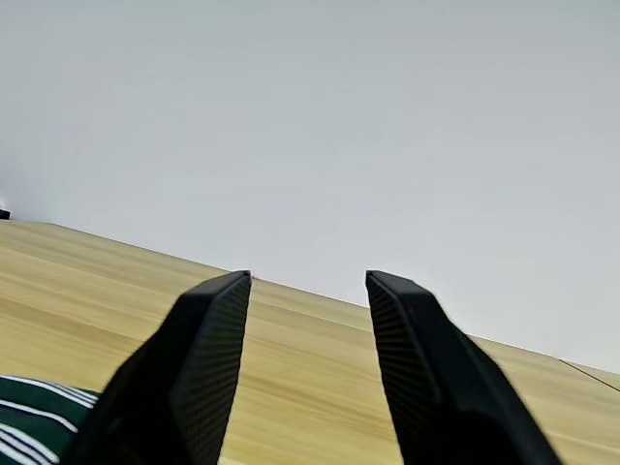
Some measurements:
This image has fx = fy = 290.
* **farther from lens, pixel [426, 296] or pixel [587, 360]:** pixel [587, 360]
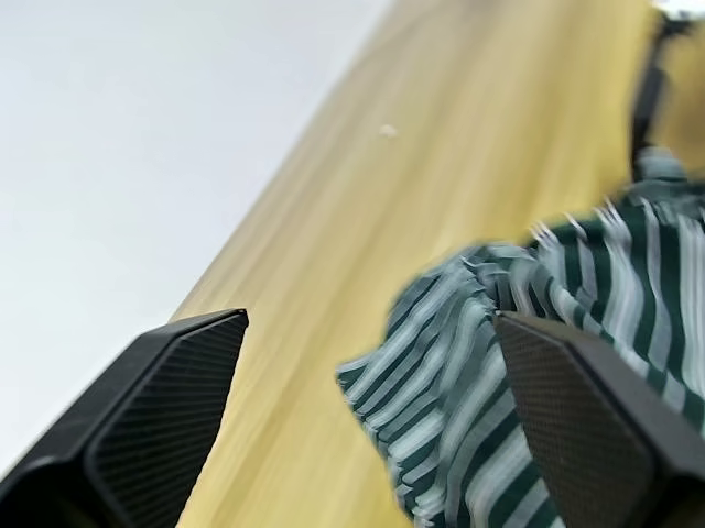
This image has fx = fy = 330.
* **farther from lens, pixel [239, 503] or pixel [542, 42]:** pixel [542, 42]
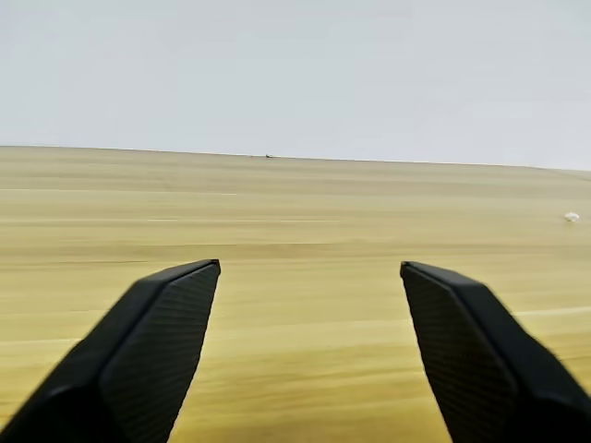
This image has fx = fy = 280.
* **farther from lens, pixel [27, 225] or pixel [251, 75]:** pixel [251, 75]
